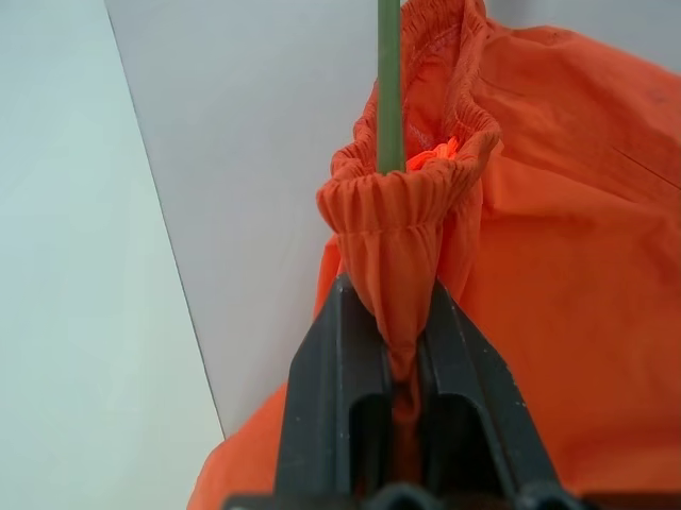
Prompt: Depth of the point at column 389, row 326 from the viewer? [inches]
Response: About 2.6 in.

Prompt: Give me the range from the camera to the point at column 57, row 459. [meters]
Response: About 0.342 m.

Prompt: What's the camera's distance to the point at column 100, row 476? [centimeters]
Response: About 32.5 cm.

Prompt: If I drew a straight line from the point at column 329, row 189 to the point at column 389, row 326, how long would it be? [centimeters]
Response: About 2.4 cm.

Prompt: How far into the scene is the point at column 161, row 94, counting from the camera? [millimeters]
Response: About 381 mm.

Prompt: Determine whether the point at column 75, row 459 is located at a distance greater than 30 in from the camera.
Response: Nope.

